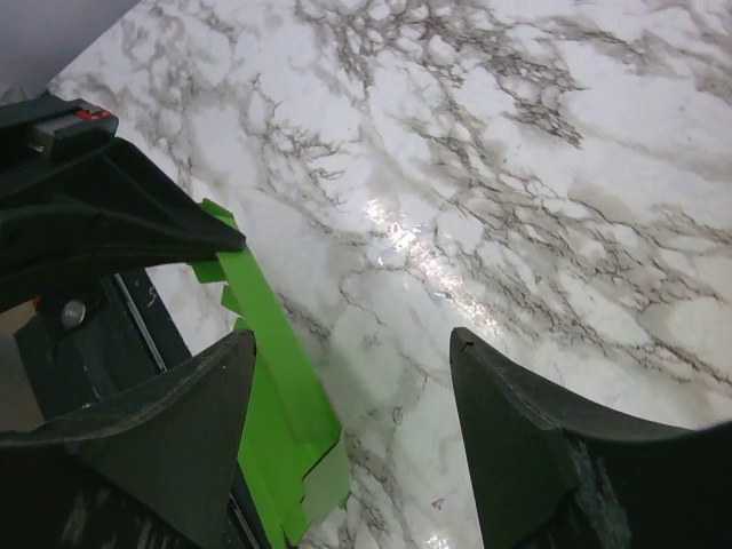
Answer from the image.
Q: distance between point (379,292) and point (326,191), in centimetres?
11.3 centimetres

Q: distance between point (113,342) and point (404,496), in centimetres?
31.7 centimetres

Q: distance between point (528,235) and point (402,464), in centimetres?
20.4 centimetres

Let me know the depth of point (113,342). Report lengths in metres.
0.443 metres

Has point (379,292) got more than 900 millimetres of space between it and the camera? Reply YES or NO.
NO

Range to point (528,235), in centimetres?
35.9 centimetres

